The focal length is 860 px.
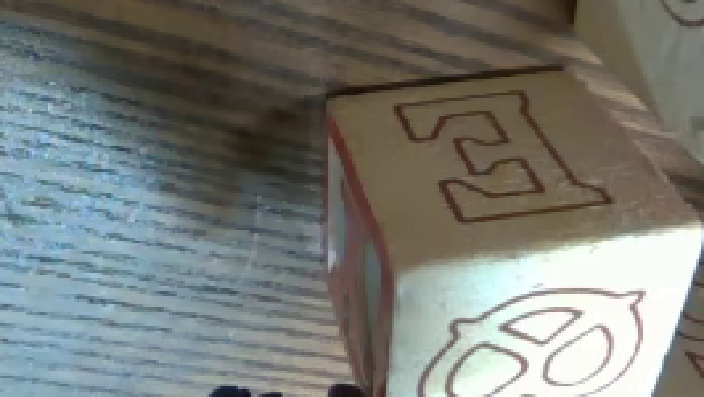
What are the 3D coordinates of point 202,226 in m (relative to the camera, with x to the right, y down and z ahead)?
(-0.019, 0.003, 0.108)

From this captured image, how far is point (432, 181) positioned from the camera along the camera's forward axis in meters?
0.09

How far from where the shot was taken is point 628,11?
0.09m

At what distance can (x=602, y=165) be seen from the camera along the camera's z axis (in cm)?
9.0

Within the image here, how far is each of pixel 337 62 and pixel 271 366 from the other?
0.05 meters

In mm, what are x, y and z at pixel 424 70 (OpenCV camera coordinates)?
(8, -15, 102)

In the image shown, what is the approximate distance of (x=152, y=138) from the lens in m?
0.10

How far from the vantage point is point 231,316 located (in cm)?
12.0

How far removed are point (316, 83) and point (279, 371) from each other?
0.05 meters

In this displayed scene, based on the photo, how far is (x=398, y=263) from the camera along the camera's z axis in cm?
7.9

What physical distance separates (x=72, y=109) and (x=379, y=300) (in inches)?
1.57

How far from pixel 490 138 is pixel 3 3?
0.173ft

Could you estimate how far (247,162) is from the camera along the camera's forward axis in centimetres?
10.4

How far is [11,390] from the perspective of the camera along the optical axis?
11.9 cm

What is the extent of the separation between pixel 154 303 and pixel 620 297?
2.34 inches

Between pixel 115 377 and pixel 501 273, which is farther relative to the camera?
pixel 115 377

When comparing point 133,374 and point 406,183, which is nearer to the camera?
point 406,183

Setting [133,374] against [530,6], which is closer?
[530,6]

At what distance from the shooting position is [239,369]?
0.13 m

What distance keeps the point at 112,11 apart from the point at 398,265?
0.130 feet

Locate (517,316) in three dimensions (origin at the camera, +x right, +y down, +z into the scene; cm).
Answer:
(1.6, 1.1, 8.5)
